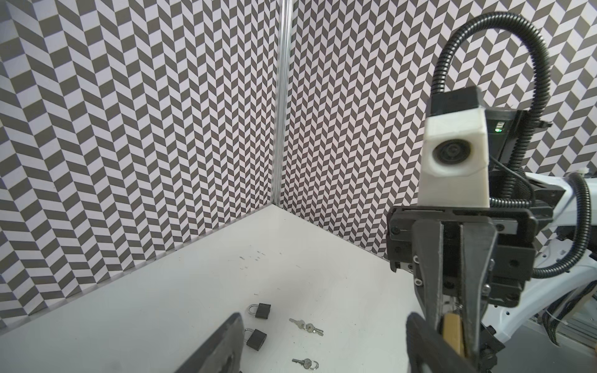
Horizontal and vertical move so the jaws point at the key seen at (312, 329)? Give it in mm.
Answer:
Left 21 mm and down 363 mm.
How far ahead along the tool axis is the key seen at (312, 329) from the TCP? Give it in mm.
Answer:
Approximately 247 mm.
